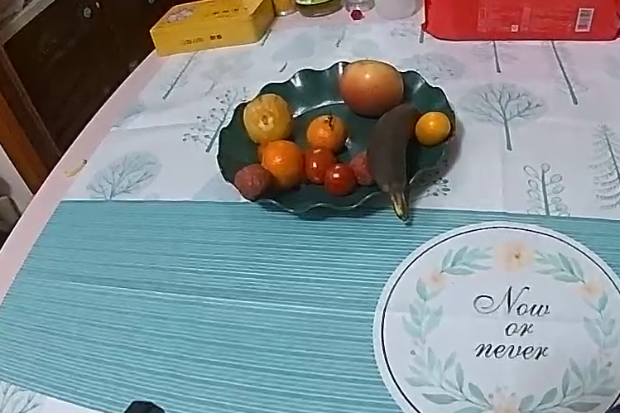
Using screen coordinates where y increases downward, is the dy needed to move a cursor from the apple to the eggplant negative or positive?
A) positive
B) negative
A) positive
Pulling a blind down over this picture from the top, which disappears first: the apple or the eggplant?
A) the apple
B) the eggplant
A) the apple
